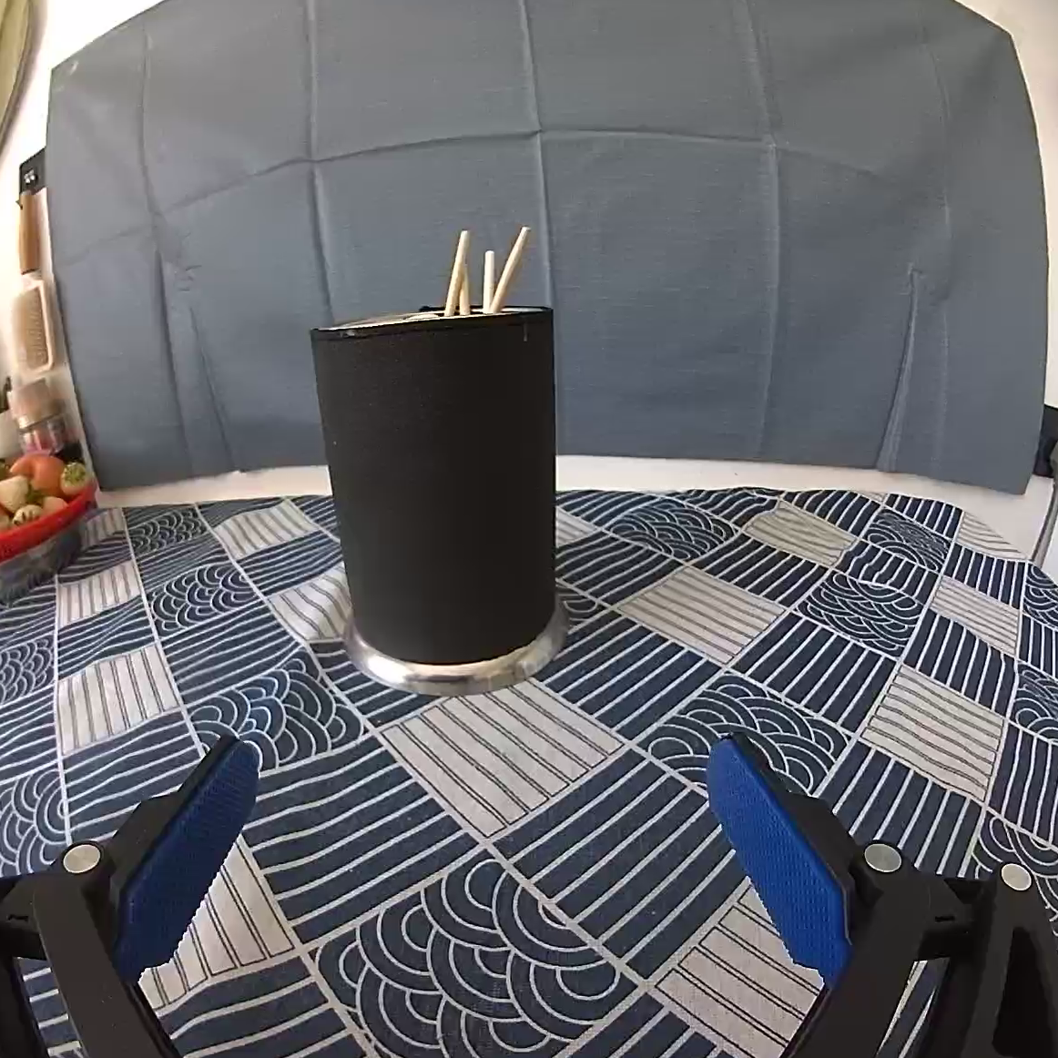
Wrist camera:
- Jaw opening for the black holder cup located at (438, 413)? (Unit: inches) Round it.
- I'd put it at 4 in.
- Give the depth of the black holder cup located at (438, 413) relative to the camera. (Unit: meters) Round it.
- 0.20 m.
